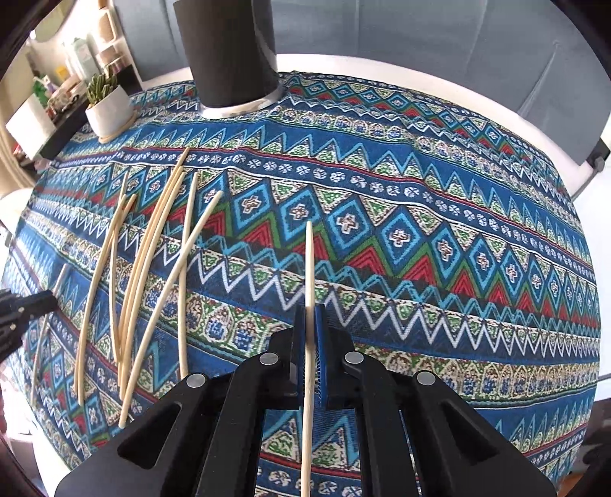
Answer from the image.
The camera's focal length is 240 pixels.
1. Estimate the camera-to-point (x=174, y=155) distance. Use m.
0.20m
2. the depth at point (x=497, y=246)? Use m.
0.15m
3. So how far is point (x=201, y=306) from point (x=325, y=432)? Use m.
0.11m
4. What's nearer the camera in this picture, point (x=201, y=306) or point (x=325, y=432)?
point (x=325, y=432)
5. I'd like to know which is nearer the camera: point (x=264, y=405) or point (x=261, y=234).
point (x=264, y=405)
